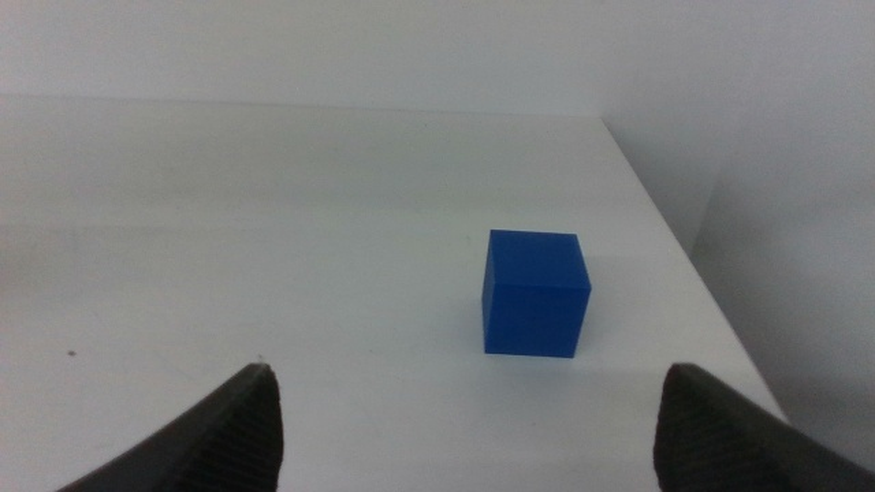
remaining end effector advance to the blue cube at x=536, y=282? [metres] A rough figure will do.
0.18 metres

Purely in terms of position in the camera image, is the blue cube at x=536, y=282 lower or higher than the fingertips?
higher

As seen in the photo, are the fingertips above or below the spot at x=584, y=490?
above

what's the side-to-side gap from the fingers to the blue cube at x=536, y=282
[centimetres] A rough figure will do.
4 centimetres to the right

